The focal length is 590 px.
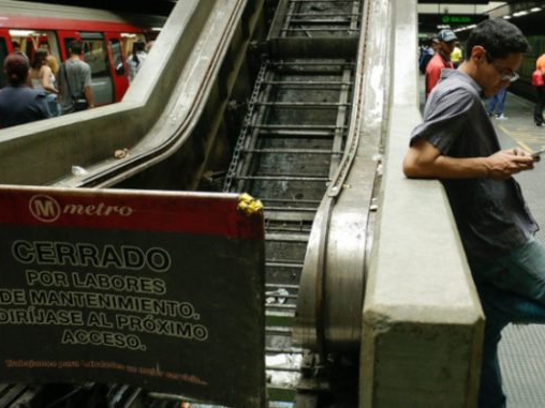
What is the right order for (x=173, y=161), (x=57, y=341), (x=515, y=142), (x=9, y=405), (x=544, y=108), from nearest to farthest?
(x=57, y=341), (x=9, y=405), (x=173, y=161), (x=515, y=142), (x=544, y=108)

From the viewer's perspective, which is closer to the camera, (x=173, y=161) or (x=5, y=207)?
(x=5, y=207)

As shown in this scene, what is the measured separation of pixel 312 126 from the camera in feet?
20.4

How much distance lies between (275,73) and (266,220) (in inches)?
107

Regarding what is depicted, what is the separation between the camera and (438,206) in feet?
6.72

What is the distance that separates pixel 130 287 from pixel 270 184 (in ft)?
13.2

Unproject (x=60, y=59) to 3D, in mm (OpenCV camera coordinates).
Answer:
(-3477, -2376, 9641)

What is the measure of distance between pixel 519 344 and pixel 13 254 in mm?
3099

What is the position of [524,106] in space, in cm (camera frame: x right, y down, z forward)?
(690, -268, 1646)

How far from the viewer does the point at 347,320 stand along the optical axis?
268cm

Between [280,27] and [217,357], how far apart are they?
6.62 meters

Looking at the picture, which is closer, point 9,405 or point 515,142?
point 9,405

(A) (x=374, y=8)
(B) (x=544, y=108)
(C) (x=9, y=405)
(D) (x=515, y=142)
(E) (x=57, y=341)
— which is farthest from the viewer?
(B) (x=544, y=108)

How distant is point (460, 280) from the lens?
4.98 feet

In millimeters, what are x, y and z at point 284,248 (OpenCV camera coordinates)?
(102, 374, 4922)

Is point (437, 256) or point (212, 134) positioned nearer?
point (437, 256)

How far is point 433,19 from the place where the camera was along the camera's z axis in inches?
1156

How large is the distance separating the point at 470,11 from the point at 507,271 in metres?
30.0

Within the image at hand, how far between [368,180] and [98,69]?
8613mm

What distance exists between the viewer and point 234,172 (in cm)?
589

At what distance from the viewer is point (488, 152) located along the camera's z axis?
7.61 ft

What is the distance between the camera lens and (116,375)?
2.01 metres

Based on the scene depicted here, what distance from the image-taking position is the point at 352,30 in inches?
306
